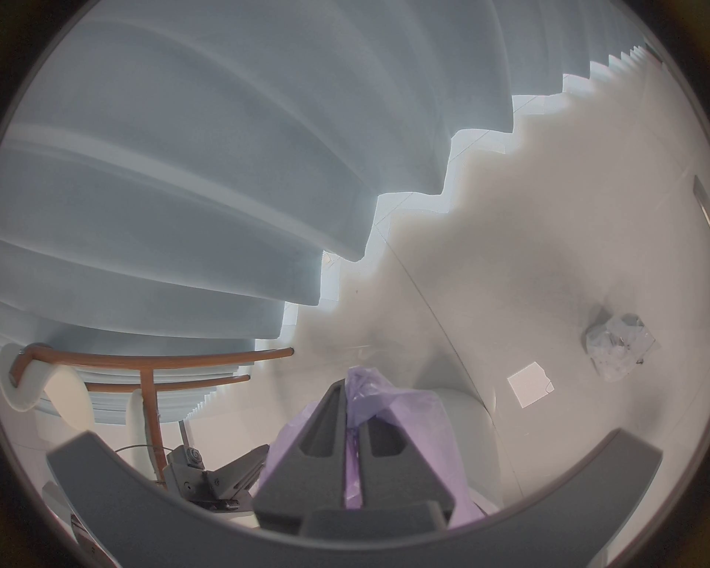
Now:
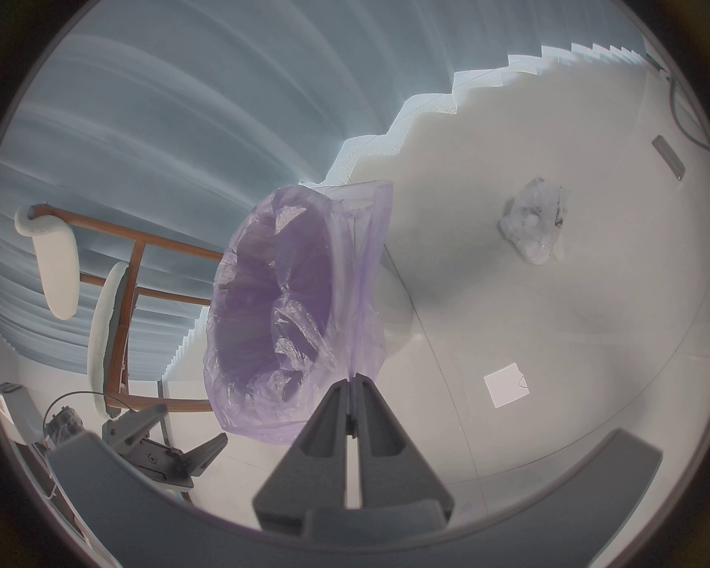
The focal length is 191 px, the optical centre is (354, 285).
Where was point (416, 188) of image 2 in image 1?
[494, 282]
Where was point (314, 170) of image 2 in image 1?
[350, 249]
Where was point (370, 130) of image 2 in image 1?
[420, 188]
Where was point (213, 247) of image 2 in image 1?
[231, 341]
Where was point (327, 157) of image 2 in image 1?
[363, 228]
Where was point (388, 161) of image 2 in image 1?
[447, 232]
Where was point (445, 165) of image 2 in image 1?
[525, 250]
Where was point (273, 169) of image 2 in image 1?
[292, 247]
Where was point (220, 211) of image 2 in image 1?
[231, 301]
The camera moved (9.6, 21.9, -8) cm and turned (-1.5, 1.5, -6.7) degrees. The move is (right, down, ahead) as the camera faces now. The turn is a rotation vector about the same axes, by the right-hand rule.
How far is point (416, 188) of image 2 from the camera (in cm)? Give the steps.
In image 1: (494, 282)
Lens distortion: too large to triangulate
Depth ≈ 36.5 cm
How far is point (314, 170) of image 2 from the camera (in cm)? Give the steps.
In image 1: (350, 249)
Lens distortion: too large to triangulate
Depth ≈ 44.6 cm
